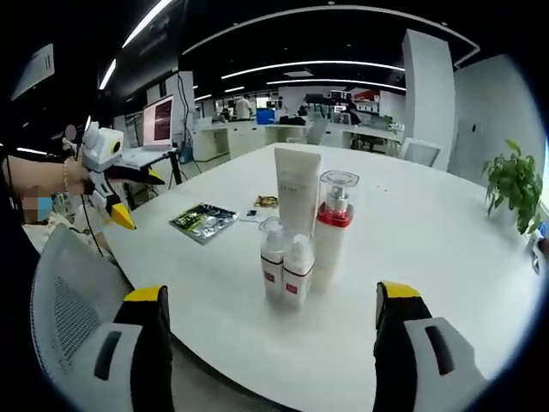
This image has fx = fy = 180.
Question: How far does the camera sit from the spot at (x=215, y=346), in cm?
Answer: 17.1 cm

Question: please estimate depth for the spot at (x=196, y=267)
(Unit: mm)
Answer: 294 mm

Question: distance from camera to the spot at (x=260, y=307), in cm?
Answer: 22.5 cm

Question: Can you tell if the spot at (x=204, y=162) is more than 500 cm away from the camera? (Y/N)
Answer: N

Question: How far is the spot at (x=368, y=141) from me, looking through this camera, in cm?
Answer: 288.8 cm

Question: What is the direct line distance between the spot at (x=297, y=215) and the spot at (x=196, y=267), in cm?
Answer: 20.8 cm

